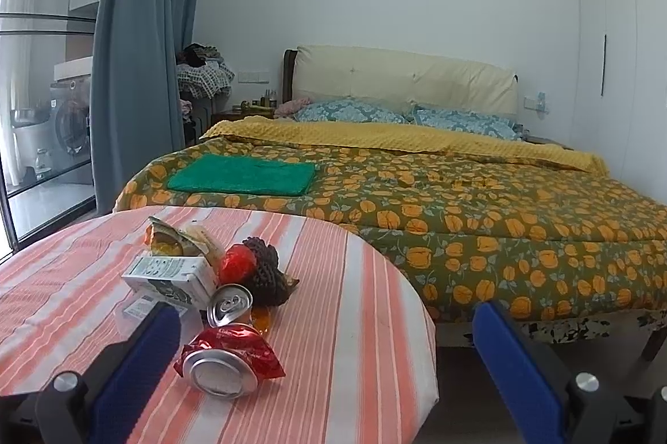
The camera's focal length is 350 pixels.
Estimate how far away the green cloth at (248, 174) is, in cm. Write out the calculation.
True size ≈ 35.4 cm
Endpoints: (177, 172), (312, 177)
Apparent size = √((312 − 177)² + (177 − 172)²) = 135 px
Distance = focal length × true size / apparent size = 350 × 35.4 / 135 = 91.8 cm
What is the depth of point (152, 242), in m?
0.41
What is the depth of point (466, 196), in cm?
85.3
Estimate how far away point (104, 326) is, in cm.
34.6
